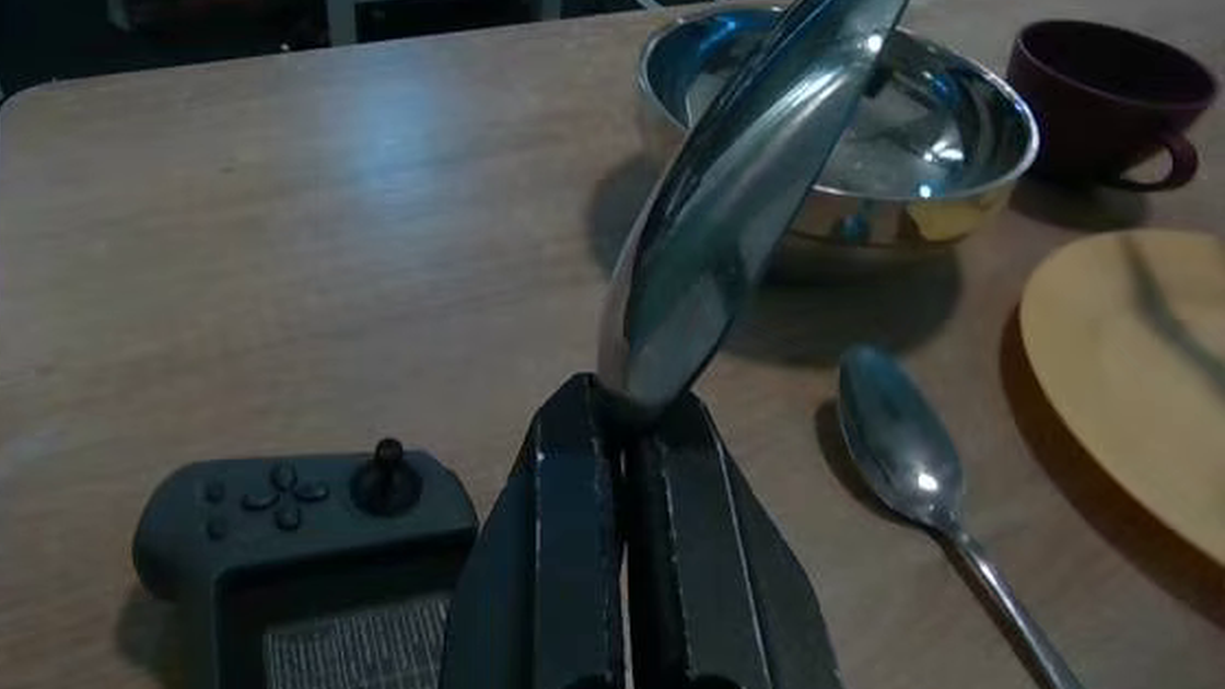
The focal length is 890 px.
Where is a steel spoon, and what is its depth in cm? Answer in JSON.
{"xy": [766, 132], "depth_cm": 8.0}
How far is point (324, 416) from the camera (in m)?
0.31
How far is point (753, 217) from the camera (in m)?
0.08
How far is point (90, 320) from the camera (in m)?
0.34
